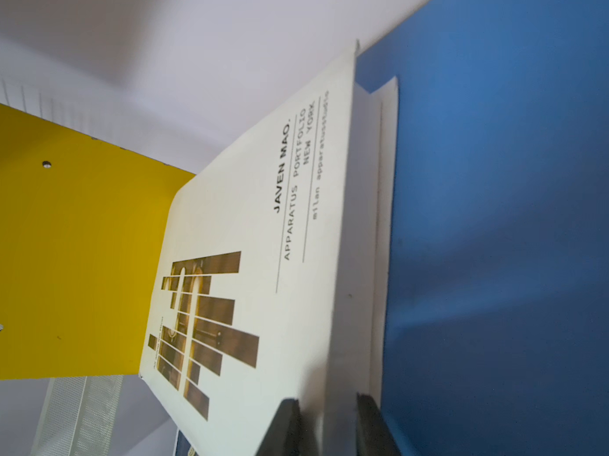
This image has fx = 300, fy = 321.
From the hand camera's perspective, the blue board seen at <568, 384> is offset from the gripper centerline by 3 centimeters up.
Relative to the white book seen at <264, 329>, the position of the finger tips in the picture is lower.
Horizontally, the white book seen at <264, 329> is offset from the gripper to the left.
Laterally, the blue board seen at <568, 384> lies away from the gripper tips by 6 centimeters right.
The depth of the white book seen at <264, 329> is 12 centimeters.
